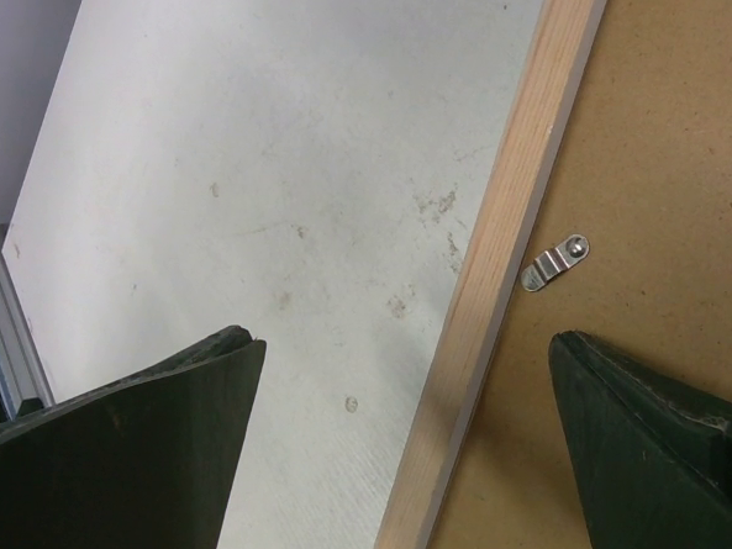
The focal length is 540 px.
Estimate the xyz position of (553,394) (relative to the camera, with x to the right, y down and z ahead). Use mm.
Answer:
(55, 35, 152)

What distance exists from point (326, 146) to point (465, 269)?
98 millimetres

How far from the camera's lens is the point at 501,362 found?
16.3 cm

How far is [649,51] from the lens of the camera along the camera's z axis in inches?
5.31

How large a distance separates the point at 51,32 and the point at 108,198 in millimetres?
175

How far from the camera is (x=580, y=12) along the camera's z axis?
139 mm

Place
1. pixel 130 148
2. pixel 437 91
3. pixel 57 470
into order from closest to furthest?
pixel 57 470 → pixel 437 91 → pixel 130 148

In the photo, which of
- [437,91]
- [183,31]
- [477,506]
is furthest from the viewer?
[183,31]

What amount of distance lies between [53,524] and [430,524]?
0.136 m

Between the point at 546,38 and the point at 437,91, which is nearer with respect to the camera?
the point at 546,38

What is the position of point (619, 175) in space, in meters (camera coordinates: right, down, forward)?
(0.069, -0.027, 0.140)

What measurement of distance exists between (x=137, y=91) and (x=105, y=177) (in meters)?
0.064

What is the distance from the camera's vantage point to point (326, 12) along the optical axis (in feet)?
0.758

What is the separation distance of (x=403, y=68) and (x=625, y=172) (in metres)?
0.098

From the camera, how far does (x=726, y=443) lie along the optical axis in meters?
0.067

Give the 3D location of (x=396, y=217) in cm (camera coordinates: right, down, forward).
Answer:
(1.2, -2.2, 20.4)

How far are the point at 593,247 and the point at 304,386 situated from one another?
14.1cm

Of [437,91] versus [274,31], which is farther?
[274,31]

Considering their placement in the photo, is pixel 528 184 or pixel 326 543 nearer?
pixel 528 184

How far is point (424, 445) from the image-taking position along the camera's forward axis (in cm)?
17.7

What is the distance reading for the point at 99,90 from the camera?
0.380m

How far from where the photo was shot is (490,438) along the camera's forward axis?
165 millimetres

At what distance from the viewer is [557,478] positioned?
0.151 m
